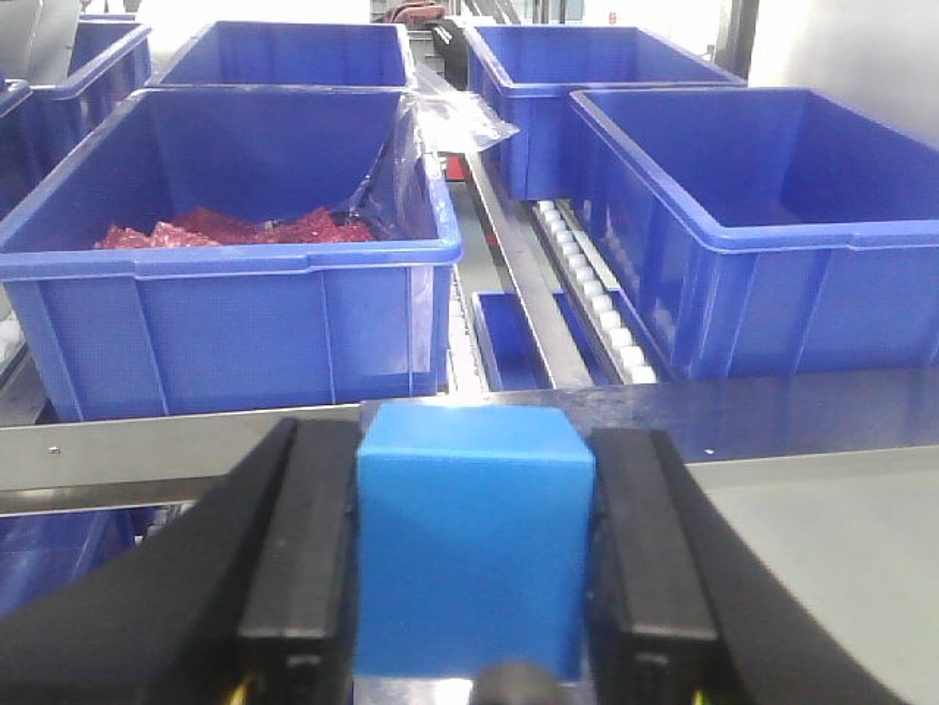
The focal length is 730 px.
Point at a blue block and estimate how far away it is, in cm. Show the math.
Pixel: (473, 573)
Endpoints: (473, 676), (476, 404)
Apparent size = √((476 - 473)² + (676 - 404)²) = 272 px
Physical size ≈ 4.2 cm
Distance = focal length × physical size / apparent size = 730 × 4.2 / 272 = 11.3 cm
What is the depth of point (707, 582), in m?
0.08
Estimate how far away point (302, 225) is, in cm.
79.9
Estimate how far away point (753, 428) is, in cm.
55.6
